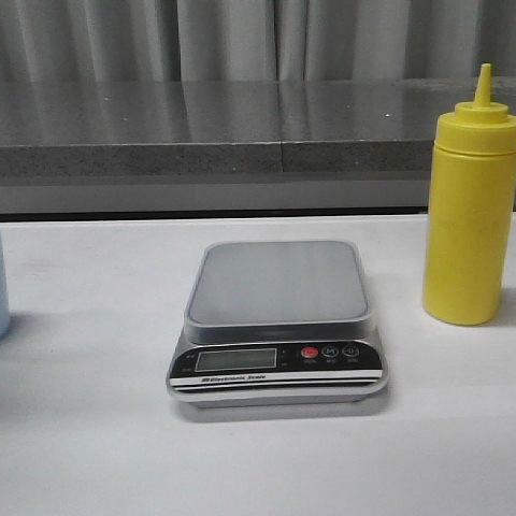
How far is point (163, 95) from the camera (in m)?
1.24
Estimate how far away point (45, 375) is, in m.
0.38
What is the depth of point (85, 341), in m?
0.42
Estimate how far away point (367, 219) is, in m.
0.65
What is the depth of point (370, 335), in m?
0.38
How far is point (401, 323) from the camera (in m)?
0.44
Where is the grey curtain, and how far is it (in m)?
(16, 41), 1.267 m
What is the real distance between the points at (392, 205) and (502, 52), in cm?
81.5
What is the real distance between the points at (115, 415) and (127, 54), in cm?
111.2
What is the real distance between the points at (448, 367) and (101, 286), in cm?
32.6
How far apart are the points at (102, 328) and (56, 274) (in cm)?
12.9
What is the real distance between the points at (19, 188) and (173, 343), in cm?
38.8
